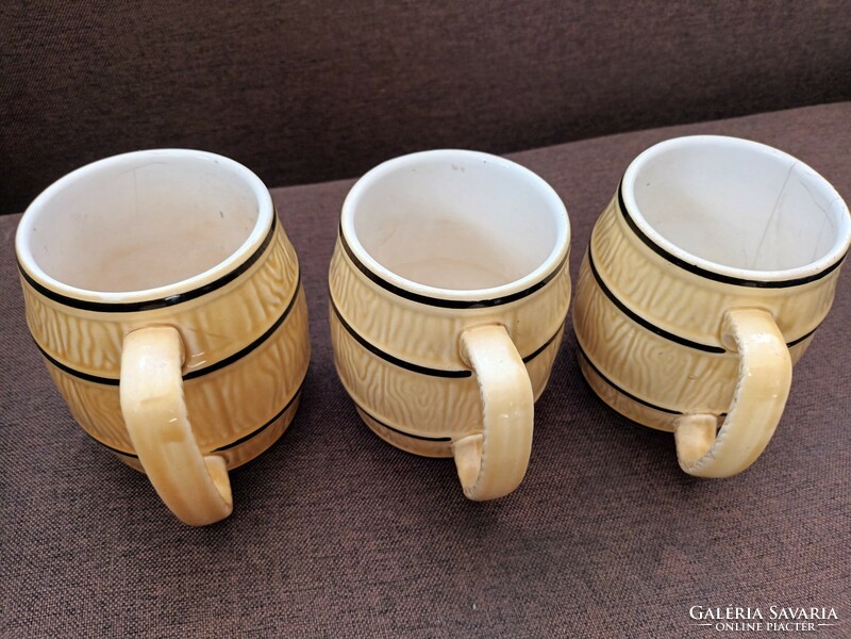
I'd like to know which is nearer the camera: the yellow ceramic mug located at (169, 315) or the surface at (516, 245). -> the yellow ceramic mug located at (169, 315)
Give the depth of the ceramic mug handle located at (169, 428) relative to the camera. -> 33.7 cm
Depth to the surface at (555, 394), please. -> 45.6 cm
